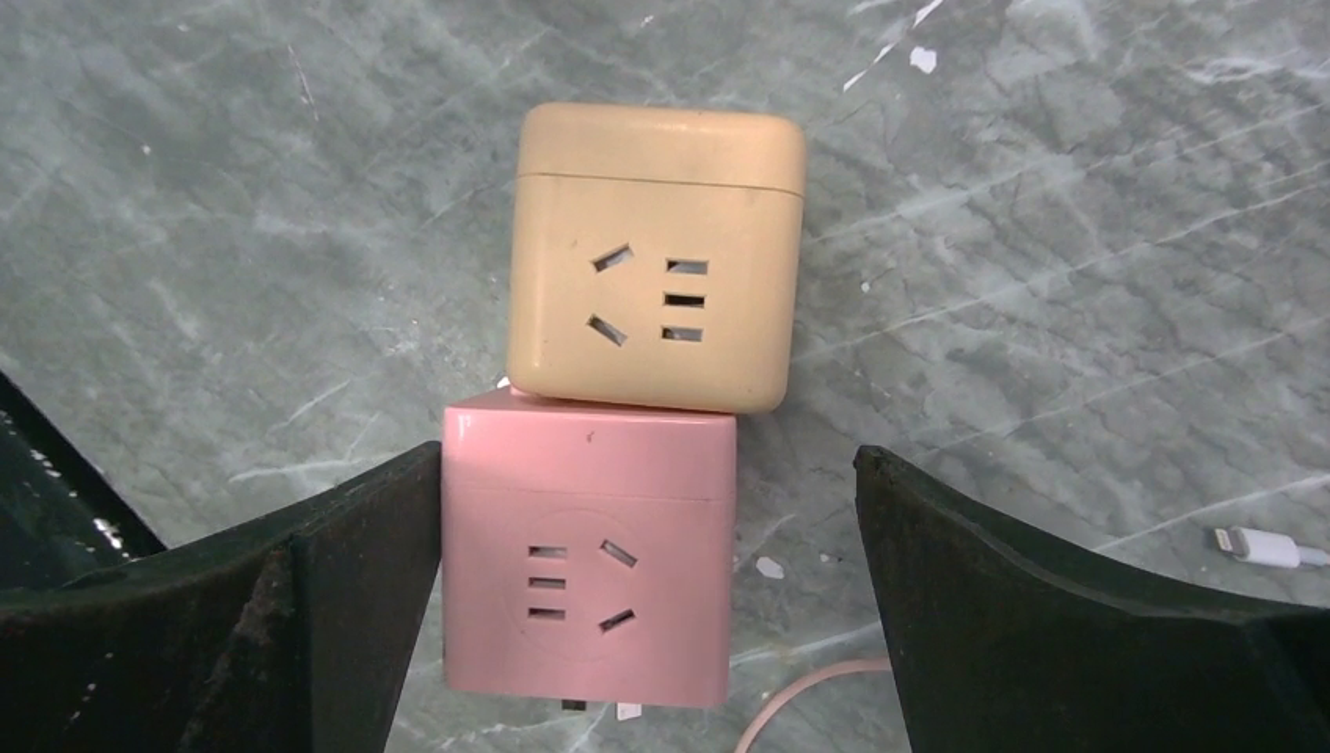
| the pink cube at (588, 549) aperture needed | 57 millimetres |
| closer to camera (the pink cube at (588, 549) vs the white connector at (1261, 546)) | the pink cube |
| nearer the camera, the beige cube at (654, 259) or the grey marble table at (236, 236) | the beige cube |
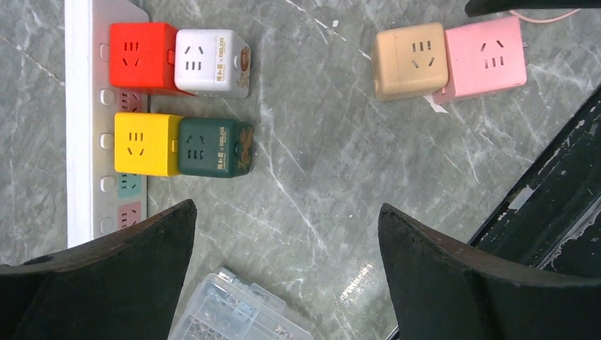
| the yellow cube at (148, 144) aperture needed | 61 millimetres |
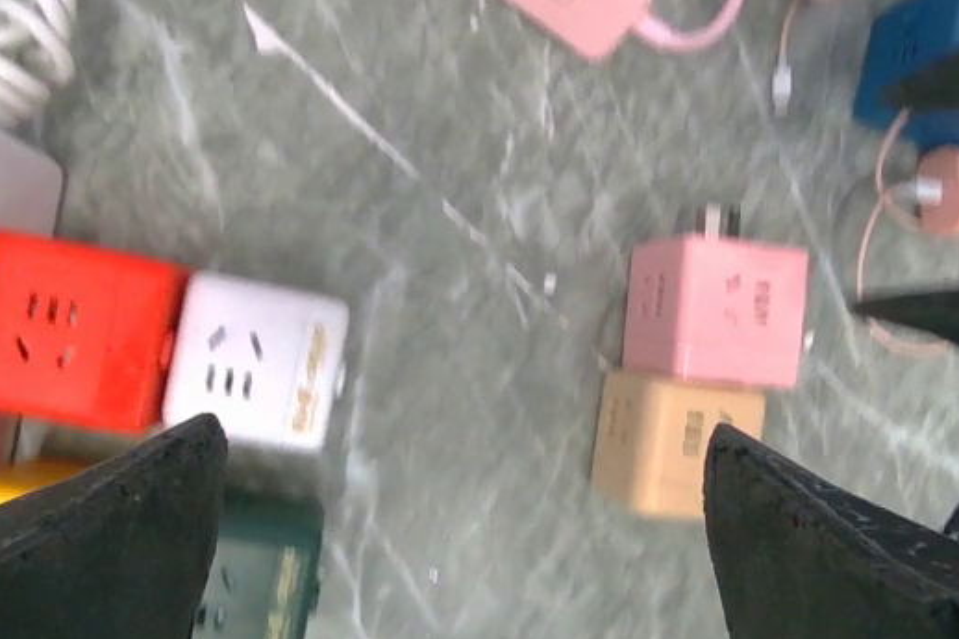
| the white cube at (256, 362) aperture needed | 59 millimetres |
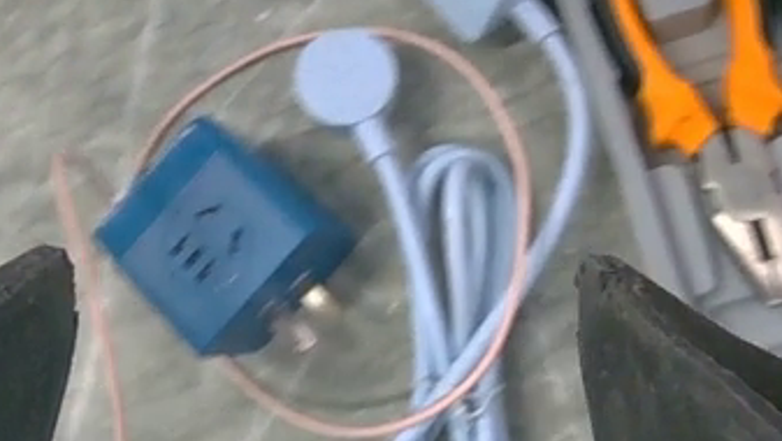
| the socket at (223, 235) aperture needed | 69 millimetres |
